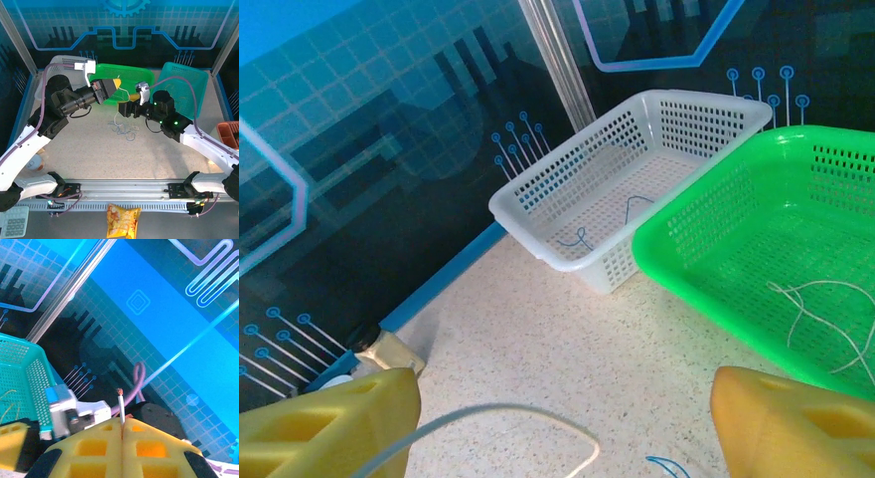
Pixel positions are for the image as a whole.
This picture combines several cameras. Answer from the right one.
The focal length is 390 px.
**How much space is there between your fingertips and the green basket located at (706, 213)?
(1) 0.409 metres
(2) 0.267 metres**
1

